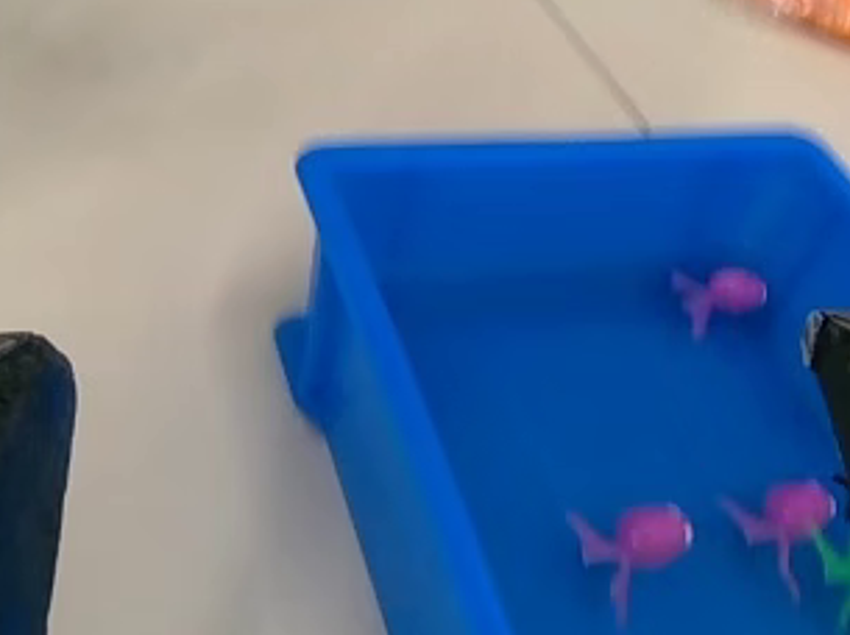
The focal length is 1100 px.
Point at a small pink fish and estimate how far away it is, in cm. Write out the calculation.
Pixel: (650, 530)
Opposite edges: (603, 565), (686, 518)
Span in pixels = sqrt((686 - 603)^2 + (565 - 518)^2) = 95 px
Real span ≈ 2.9 cm
Depth = focal length * real span / span in pixels = 1100 * 2.9 / 95 = 33.6 cm
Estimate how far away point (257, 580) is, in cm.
32.8
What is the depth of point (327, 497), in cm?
35.3
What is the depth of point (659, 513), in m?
0.334
